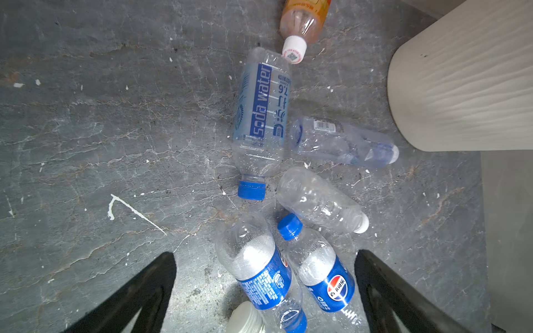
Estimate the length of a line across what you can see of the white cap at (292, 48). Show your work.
Physical size: about 2.9 cm
Edges: (283, 45), (304, 53)
Size in the image = sqrt((304 - 283)^2 + (53 - 45)^2) = 22 px
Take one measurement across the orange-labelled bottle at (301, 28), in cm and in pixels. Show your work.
Physical size: about 5.5 cm
Edges: (280, 21), (319, 34)
Size in the image = sqrt((319 - 280)^2 + (34 - 21)^2) = 41 px
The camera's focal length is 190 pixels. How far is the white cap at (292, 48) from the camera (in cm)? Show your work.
Depth = focal length * physical size / size in the image = 190 * 2.9 / 22 = 25.0 cm
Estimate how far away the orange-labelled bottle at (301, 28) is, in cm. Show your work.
Depth = focal length * physical size / size in the image = 190 * 5.5 / 41 = 25.5 cm
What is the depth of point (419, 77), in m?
0.303
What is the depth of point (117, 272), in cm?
19.5
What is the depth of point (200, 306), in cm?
22.1
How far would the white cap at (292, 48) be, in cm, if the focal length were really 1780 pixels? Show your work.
Depth = focal length * physical size / size in the image = 1780 * 2.9 / 22 = 234.6 cm
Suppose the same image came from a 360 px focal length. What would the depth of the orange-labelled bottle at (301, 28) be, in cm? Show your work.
Depth = focal length * physical size / size in the image = 360 * 5.5 / 41 = 48.3 cm
